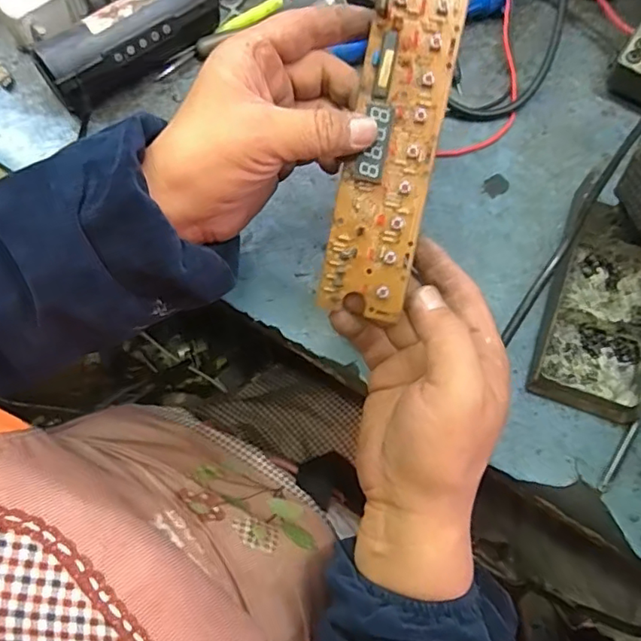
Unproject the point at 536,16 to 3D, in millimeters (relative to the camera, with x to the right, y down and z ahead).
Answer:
(194, -272, 496)

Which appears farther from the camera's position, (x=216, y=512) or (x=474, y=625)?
(x=216, y=512)

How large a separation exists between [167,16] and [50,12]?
120 mm

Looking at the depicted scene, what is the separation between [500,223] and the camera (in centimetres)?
41.6

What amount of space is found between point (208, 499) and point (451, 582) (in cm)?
15.5

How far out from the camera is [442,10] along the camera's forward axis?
307mm

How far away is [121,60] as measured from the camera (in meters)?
0.440

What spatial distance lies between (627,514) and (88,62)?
0.496m

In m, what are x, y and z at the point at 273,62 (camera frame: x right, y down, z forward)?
(-0.025, -0.141, 0.304)

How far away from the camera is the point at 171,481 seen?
0.356 m

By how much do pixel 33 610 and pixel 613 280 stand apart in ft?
1.256

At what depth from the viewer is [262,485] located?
402 millimetres

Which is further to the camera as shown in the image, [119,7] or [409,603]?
[119,7]

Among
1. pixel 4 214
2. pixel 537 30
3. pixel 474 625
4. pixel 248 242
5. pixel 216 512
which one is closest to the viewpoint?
pixel 474 625

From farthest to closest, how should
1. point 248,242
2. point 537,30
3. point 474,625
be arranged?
1. point 537,30
2. point 248,242
3. point 474,625

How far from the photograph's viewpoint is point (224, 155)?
0.922ft

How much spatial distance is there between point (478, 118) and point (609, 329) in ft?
0.665

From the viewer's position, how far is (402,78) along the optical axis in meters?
0.311

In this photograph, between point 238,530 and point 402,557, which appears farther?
point 238,530

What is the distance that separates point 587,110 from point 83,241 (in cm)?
40.4

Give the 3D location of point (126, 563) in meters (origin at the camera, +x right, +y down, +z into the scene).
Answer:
(-0.082, 0.104, 0.234)

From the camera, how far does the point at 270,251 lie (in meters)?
0.412

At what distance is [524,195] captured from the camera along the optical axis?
426 millimetres
